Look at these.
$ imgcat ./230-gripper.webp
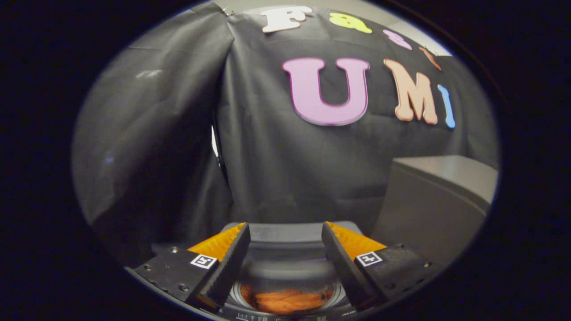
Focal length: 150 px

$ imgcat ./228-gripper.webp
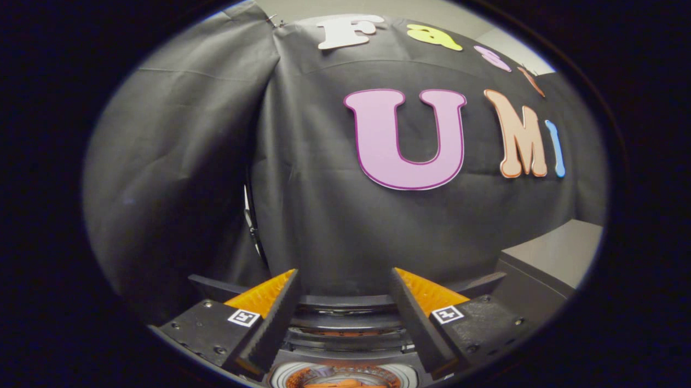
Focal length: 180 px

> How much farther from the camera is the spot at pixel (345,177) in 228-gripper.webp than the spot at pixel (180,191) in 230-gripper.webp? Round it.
13 centimeters
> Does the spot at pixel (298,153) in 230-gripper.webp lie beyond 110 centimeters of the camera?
no
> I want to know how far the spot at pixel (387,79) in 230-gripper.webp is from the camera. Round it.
35 centimeters
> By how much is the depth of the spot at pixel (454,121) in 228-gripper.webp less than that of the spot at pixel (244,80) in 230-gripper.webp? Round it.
9 centimeters
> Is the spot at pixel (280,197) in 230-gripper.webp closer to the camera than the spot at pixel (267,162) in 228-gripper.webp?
no
